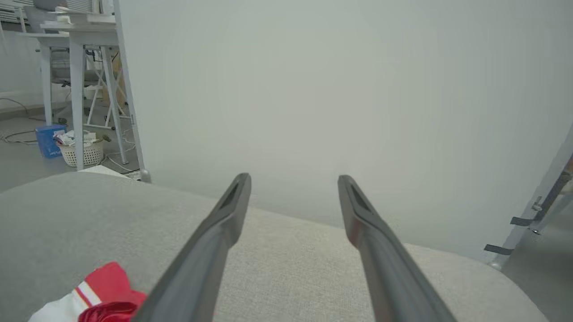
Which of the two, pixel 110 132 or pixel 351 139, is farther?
pixel 110 132

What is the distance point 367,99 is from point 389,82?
0.057 m

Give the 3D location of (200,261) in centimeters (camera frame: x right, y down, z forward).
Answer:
(-2.6, 3.1, 6.6)

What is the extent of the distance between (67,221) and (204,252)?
0.490 meters

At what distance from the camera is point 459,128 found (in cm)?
47.4

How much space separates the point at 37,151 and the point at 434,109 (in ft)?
8.093

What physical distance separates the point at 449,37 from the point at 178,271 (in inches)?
22.88

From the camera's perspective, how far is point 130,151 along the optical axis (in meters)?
1.671

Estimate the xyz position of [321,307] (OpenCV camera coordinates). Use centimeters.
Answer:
(4.8, 19.2, 28.3)

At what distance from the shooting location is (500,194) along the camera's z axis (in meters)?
0.490

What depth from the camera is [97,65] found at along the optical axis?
2326 mm

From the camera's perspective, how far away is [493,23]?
393 mm

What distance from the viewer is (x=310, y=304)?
285 mm

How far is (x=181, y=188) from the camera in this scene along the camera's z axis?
82.7 centimetres

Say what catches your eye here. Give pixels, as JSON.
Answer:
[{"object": "garment", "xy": [96, 297]}]

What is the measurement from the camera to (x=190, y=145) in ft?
2.428

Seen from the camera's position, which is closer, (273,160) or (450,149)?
(450,149)

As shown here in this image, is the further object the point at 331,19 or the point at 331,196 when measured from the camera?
the point at 331,196
